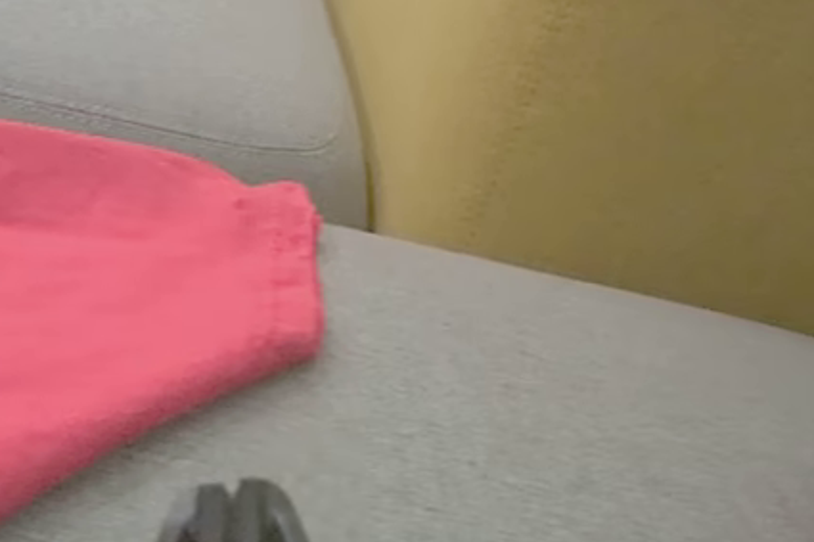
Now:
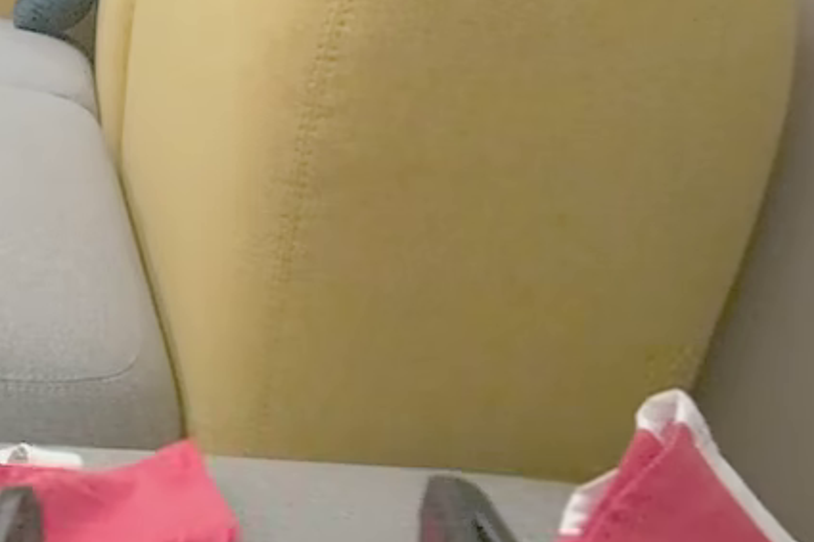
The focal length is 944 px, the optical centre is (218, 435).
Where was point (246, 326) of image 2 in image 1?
[480, 107]
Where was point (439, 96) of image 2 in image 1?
out of view
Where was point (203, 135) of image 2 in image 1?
out of view
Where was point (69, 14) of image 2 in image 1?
out of view
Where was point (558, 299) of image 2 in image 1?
out of view
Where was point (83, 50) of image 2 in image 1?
out of view
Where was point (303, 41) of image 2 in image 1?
out of view
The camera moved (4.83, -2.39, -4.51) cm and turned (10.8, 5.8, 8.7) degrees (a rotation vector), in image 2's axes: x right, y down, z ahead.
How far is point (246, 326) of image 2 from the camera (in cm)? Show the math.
Match in image 1: (480, 107)
Lens distortion: small
Corrected for the turn = (480, 107) rotated by (-10.8, -5.8, -8.7) degrees = (334, 274)
Shift in x = 334 − 246 = 88 px
Pixels from centre = 334 − 218 = 116 px
Depth = (focal length × move right − pixels from centre × move ahead) / shift = (944 × 4.83 − 116 × (-4.51)) / 88 = (4559.52 − (-523.16)) / 88 = 5082.68 / 88 = 57.8 cm
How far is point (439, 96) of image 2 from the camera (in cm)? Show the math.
Match in image 1: out of view, so can't triangulate
Estimated depth ≈ 48.7 cm
